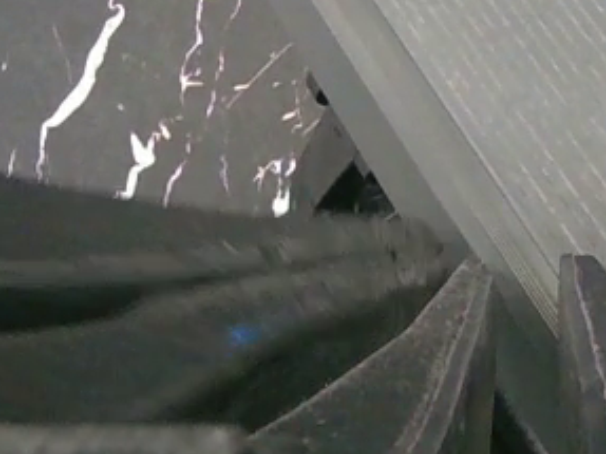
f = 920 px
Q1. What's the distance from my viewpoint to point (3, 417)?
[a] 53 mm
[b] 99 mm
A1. [b] 99 mm

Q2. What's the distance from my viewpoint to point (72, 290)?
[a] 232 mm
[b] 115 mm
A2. [b] 115 mm

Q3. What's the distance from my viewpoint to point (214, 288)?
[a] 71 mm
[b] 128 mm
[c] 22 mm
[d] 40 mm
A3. [b] 128 mm

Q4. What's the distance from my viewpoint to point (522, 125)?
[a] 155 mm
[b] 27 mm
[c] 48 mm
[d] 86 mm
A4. [a] 155 mm

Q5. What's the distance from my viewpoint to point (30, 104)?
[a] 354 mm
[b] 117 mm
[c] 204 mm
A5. [a] 354 mm

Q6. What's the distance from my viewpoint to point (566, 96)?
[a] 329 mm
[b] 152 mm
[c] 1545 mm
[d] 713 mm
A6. [b] 152 mm

